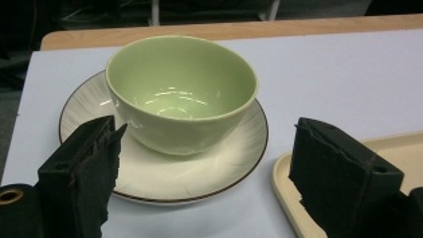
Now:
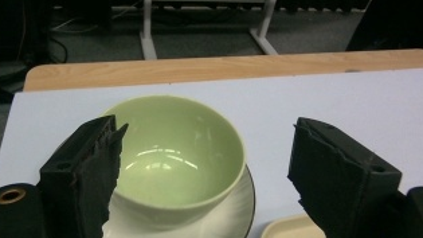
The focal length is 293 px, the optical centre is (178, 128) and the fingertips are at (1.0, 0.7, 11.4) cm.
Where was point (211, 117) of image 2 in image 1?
[222, 53]
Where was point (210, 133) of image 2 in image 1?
[221, 69]
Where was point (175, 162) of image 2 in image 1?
[188, 102]
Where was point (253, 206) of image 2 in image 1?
[266, 136]
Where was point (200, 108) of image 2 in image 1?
[212, 45]
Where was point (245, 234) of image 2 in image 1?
[257, 159]
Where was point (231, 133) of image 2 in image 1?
[242, 65]
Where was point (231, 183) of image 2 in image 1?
[242, 105]
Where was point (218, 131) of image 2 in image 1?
[228, 65]
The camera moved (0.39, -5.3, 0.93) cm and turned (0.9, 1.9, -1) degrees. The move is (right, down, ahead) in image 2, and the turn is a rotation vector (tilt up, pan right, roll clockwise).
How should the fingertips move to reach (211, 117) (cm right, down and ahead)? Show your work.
Same point in image 1: (222, 53)
Lens distortion: small
Corrected for the turn = (222, 53) rotated by (-0.9, -1.9, 1) degrees = (213, 59)
Disparity in y = 59 − 117 = -58 px
Pixels from centre = 59 − 128 = -69 px
Depth = (focal length × move down − pixels from centre × move ahead) ÷ disparity = (293 × (-5.3) − (-69) × 0.93) ÷ (-58) = (-1552.9 − (-64.17)) ÷ (-58) = -1488.73 ÷ (-58) = 25.7 cm
Right of the camera = (x − centre x) × depth ÷ focal length = (211 − 178) × 25.7 ÷ 293 = 2.9 cm
Down from the camera = (y − centre y) × depth ÷ focal length = (117 − 128) × 25.7 ÷ 293 = -1.0 cm
From the fingertips = (right, down, depth) − fingertips = (2.9, -1.0, 25.7) − (1.0, 0.7, 11.4) = (1.9, -1.7, 14.3) cm
Is that point where the fingertips would close? no
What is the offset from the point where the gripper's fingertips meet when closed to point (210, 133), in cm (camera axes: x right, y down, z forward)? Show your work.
Same point in image 1: (221, 69)
Lens distortion: small
Corrected for the turn = (221, 69) rotated by (-0.9, -1.9, 1) degrees = (212, 75)
Disparity in y = 75 − 133 = -58 px
Pixels from centre = 75 − 128 = -53 px
Depth = (focal length × move down − pixels from centre × move ahead) ÷ disparity = (293 × (-5.3) − (-53) × 0.93) ÷ (-58) = (-1552.9 − (-49.29)) ÷ (-58) = -1503.61 ÷ (-58) = 25.9 cm
Right of the camera = (x − centre x) × depth ÷ focal length = (210 − 178) × 25.9 ÷ 293 = 2.8 cm
Down from the camera = (y − centre y) × depth ÷ focal length = (133 − 128) × 25.9 ÷ 293 = 0.4 cm
From the fingertips = (right, down, depth) − fingertips = (2.8, 0.4, 25.9) − (1.0, 0.7, 11.4) = (1.8, -0.3, 14.5) cm
Is that point where the fingertips would close? no
